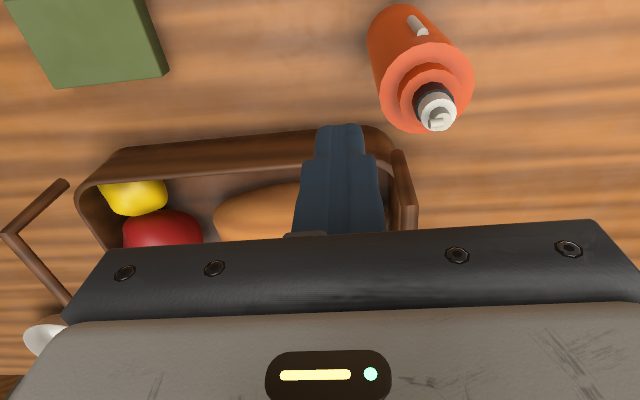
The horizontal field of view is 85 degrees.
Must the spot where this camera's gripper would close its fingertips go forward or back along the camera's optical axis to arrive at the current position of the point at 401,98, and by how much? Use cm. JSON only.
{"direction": "forward", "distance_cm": 8.2}

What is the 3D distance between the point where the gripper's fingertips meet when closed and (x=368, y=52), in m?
0.245

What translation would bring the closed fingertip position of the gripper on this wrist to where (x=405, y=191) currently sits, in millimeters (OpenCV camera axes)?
(68, 18, 158)

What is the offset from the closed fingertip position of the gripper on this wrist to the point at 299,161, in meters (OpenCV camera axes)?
(-0.033, -0.018, 0.236)

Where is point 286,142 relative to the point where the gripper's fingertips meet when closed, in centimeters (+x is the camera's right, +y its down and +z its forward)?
(-5.1, -4.6, 27.7)

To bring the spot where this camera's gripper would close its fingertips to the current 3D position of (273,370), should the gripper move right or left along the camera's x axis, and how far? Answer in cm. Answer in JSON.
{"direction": "left", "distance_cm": 1.7}

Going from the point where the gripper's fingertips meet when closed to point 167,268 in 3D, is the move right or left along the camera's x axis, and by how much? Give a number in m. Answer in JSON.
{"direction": "left", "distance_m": 0.043}

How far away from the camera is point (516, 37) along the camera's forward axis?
38.8 cm

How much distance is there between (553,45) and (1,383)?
9.799ft

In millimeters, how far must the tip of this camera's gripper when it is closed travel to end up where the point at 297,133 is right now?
302

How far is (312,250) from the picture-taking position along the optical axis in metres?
0.076

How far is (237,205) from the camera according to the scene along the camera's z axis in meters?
0.484

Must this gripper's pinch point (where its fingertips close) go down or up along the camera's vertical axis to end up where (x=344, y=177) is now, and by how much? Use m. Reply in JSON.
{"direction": "down", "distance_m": 0.018}

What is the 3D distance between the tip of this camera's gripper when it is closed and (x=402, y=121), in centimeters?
12.7

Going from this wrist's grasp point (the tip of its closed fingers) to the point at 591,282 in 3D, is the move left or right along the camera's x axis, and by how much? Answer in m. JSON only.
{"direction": "right", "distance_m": 0.038}

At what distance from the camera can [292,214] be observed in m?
0.465

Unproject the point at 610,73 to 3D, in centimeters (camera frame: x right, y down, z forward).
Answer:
(33.7, -14.7, 40.6)

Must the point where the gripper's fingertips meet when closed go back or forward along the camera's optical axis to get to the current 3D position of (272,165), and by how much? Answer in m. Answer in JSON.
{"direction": "forward", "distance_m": 0.238}

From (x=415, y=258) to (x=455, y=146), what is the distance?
441mm

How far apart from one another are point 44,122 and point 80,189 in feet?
0.434
